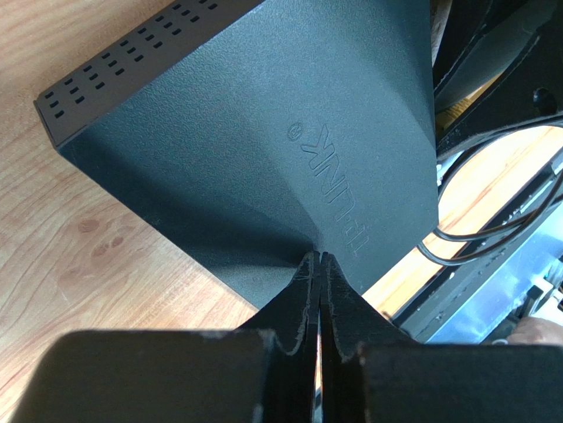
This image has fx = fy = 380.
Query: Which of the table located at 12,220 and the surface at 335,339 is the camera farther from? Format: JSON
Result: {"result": "table located at 12,220"}
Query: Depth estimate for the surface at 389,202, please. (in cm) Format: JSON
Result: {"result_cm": 16.0}
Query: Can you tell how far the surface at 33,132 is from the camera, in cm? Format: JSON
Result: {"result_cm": 9.7}
